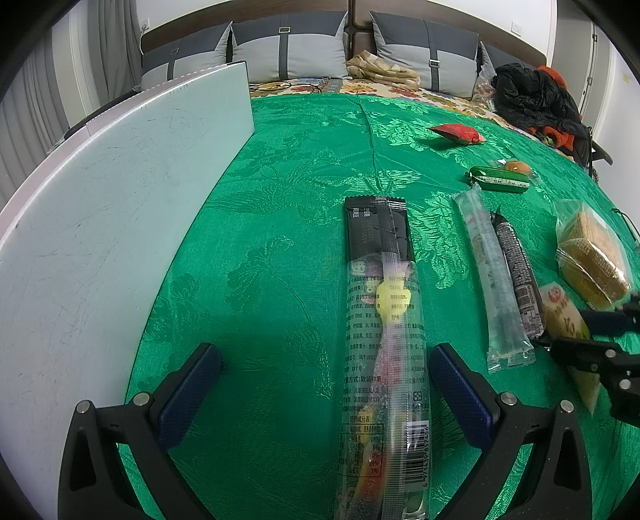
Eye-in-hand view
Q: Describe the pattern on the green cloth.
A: It has a tone-on-tone pattern of flowers and leaves.
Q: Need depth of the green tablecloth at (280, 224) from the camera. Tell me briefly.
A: Seen from the camera, the green tablecloth at (280, 224) lies at a depth of 164mm.
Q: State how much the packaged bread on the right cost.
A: Can't tell from the photo.
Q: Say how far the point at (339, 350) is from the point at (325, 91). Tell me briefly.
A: Going straight from the point at (339, 350) to the point at (325, 91) covers 869mm.
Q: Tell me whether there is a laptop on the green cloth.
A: No, there is no laptop on the green cloth.
